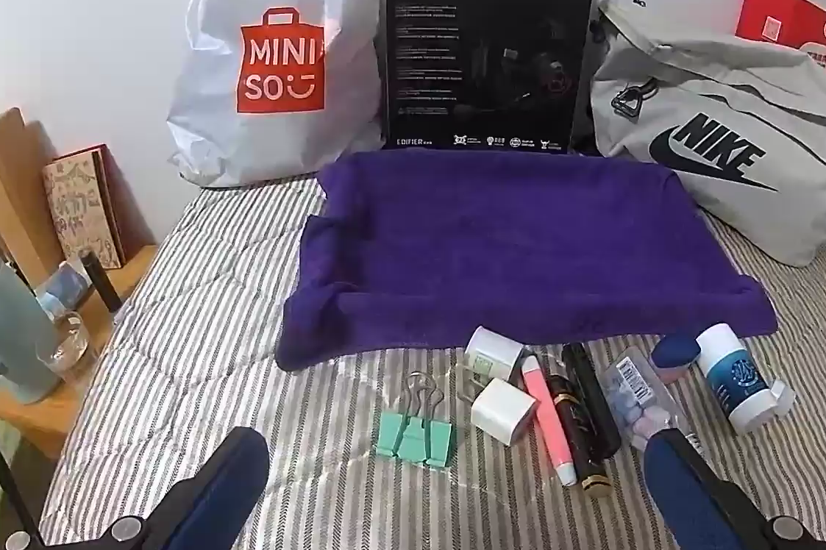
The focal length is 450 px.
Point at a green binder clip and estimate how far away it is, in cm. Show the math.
Location: (409, 434)
Endpoints: (388, 411), (452, 425)
Span in the image = √((452 − 388)² + (425 − 411)²) = 66 px
Actual span ≈ 3.7 cm
Depth = focal length × actual span / span in the image = 450 × 3.7 / 66 = 25.2 cm
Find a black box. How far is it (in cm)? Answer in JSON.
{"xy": [486, 35], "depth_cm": 39.9}
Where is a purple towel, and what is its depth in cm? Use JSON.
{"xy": [425, 248], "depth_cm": 37.1}
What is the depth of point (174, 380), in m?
0.275
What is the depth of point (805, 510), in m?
0.209
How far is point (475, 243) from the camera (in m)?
0.378
